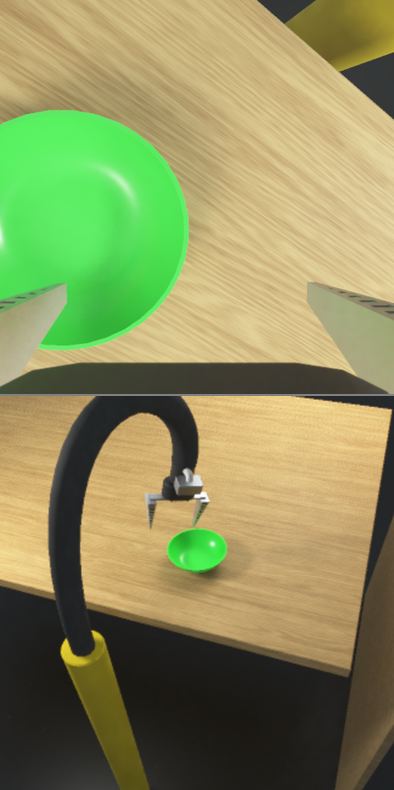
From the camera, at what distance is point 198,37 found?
24.1 centimetres

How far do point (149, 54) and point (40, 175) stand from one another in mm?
108

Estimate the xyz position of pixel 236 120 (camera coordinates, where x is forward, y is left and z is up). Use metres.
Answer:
(0.255, -0.028, 0.055)

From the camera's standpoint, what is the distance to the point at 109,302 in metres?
0.231

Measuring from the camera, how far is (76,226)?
23.3 centimetres

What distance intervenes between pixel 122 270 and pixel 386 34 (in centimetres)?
31.0

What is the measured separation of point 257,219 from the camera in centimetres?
26.8

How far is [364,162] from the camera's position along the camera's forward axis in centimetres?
28.3

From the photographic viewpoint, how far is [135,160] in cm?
22.1

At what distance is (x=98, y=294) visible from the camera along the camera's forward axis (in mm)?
234

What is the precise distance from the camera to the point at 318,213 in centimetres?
27.9

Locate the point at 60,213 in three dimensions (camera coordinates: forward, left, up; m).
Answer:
(0.230, 0.091, -0.011)

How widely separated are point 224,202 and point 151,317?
0.330 ft

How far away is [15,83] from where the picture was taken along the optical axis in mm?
217

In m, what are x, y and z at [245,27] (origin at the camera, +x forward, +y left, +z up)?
(0.248, -0.034, 0.119)
